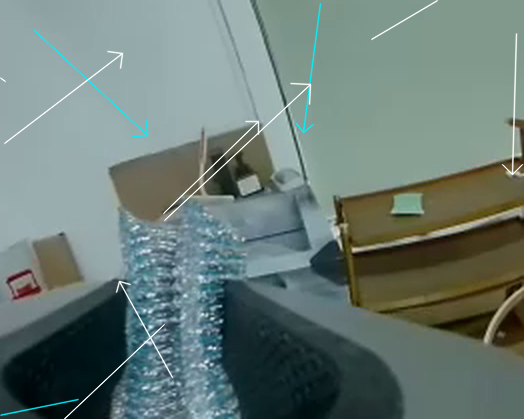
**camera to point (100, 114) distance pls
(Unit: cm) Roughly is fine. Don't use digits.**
Ninety-eight centimetres

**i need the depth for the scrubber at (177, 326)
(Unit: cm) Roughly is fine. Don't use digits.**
Eleven centimetres

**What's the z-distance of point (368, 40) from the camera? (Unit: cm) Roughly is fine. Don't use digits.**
One hundred five centimetres

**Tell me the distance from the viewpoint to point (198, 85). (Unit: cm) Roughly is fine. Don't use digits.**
Ninety-six centimetres

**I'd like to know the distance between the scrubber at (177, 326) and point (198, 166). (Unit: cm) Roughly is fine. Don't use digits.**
Ninety-six centimetres

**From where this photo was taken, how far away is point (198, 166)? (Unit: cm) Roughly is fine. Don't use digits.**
One hundred four centimetres

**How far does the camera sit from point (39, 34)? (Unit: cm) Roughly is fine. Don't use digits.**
Eighty-five centimetres

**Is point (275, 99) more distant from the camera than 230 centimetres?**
Nope

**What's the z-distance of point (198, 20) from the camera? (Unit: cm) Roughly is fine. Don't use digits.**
Eighty-seven centimetres

